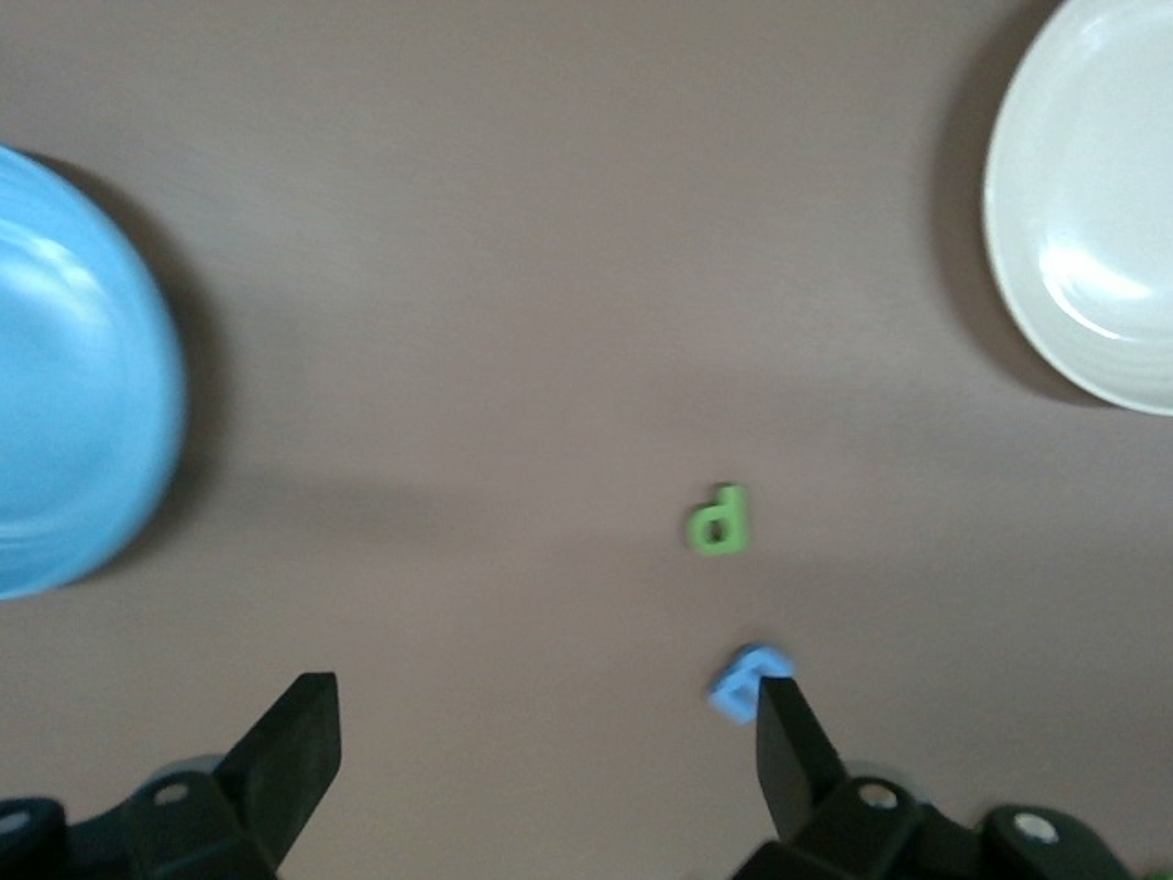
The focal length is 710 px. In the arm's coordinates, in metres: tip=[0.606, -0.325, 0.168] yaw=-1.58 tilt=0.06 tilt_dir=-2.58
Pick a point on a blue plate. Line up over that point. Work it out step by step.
Blue plate: pixel (92, 367)
Going straight down, the gripper lands at: (558, 530)
Offset right in the image ≈ -0.198 m
Offset up in the image ≈ 0.081 m
Image right, in the arm's axes = (cos(yaw), sin(yaw)) = (cos(-1.58), sin(-1.58)) = (-0.009, -1.000)
Image up, in the arm's axes = (-sin(yaw), cos(yaw)) = (1.000, -0.009)
Move = offset right * image right + offset up * image up = -0.198 * (-0.009, -1.000) + 0.081 * (1.000, -0.009) = (0.083, 0.197) m
Target = tip + move = (0.606, -0.325) + (0.083, 0.197) = (0.689, -0.128) m
Distance to move = sqrt(0.083^2 + 0.197^2) = 0.214 m
Lined up before the move (within 0.02 m)? 0.214 >= 0.02, so no
